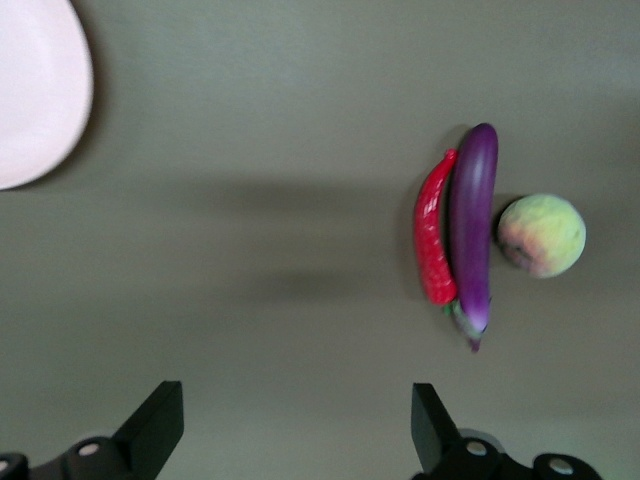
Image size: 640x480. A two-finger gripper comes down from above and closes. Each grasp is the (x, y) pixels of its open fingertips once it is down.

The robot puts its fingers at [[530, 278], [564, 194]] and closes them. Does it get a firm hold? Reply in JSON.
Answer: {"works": true}

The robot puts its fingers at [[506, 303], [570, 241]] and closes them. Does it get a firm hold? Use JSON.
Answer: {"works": false, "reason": "slips"}

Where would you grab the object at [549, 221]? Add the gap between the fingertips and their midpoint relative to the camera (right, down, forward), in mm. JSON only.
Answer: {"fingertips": [[511, 266], [575, 200]], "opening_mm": 88, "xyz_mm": [217, -10, 381]}

